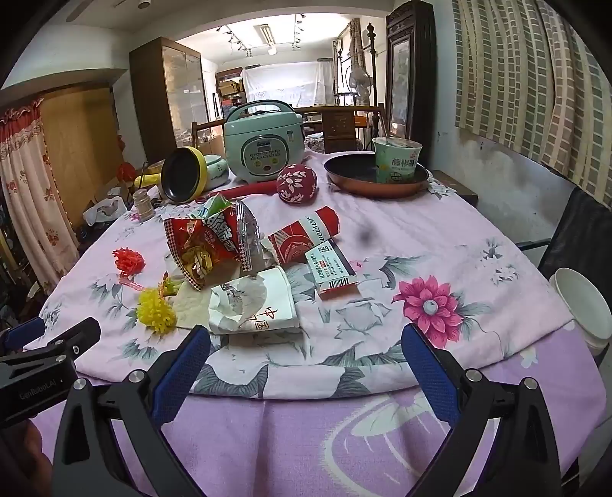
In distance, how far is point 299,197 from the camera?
446mm

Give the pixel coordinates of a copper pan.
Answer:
(377, 182)

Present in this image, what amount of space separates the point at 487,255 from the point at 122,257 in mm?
569

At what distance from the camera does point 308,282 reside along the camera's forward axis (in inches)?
11.02

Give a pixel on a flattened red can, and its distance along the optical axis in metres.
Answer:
(306, 237), 0.309 metres

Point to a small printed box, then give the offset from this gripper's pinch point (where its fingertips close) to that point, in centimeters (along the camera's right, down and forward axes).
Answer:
(335, 270), offset (3.1, -2.5, 13.7)

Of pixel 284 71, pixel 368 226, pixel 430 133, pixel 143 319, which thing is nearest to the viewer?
pixel 143 319

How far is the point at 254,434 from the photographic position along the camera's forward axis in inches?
5.76

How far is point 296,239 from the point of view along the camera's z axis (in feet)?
0.99

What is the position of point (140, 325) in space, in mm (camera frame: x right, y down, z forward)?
(-211, 82, 235)

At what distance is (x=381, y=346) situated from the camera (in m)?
0.20

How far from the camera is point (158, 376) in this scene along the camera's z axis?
61mm

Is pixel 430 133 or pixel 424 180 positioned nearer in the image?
pixel 424 180

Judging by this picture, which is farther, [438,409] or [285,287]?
[285,287]

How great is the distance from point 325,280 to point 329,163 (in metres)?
0.42

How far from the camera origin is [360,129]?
8.925 ft

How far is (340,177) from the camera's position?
0.47 m

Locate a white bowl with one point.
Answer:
(581, 302)

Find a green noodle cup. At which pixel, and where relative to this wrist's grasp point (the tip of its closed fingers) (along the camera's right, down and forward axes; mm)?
[396, 159], offset (177, -239, 288)

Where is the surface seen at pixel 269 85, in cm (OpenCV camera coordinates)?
(-79.0, -361.7, 384.6)

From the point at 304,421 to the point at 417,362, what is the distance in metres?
0.12

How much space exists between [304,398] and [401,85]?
208.0 centimetres
